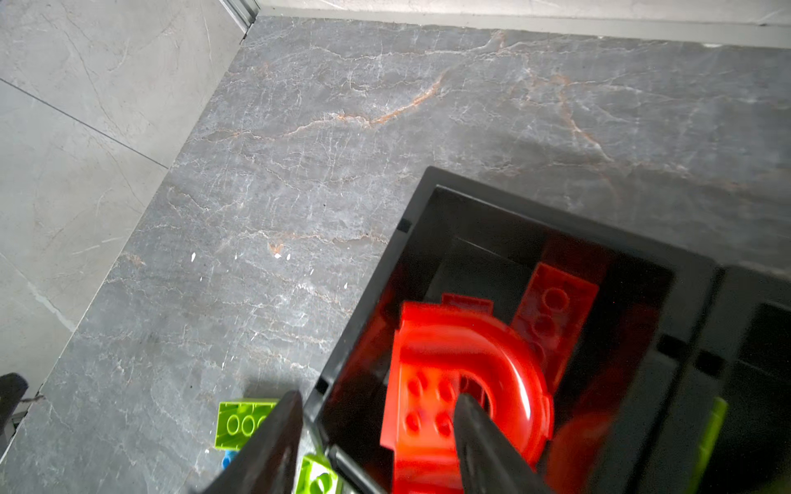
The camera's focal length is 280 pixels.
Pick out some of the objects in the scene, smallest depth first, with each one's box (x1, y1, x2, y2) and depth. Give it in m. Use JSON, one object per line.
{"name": "red curved toy block", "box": [381, 302, 553, 494], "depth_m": 0.143}
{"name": "red toy brick", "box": [511, 263, 598, 394], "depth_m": 0.158}
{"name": "black plastic bin", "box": [305, 168, 717, 494], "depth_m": 0.207}
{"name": "green toy brick", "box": [215, 400, 278, 451], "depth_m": 0.230}

